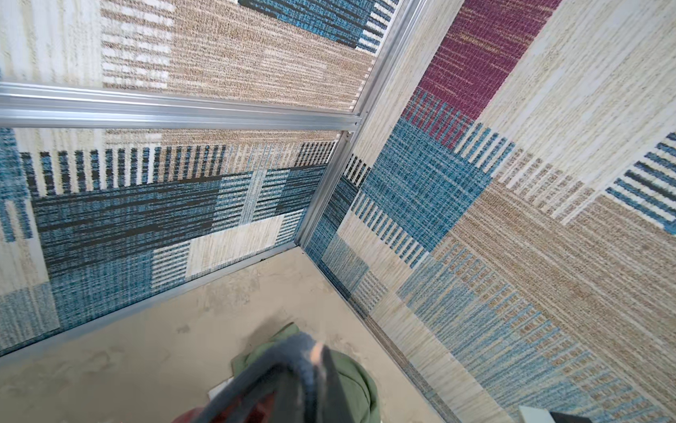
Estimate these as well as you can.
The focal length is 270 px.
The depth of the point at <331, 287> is 748 mm.
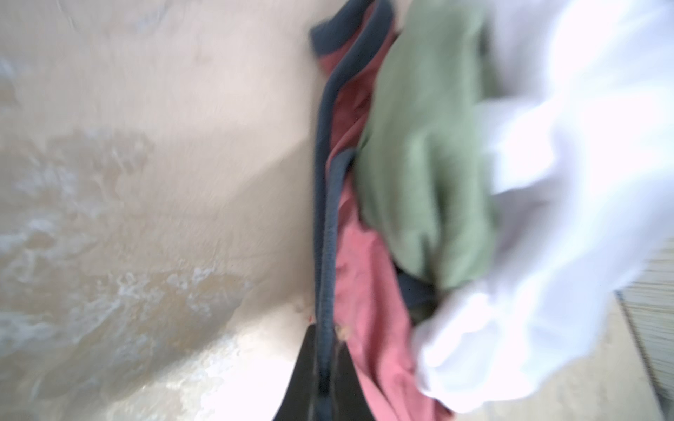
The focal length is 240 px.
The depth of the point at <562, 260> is 94 mm.
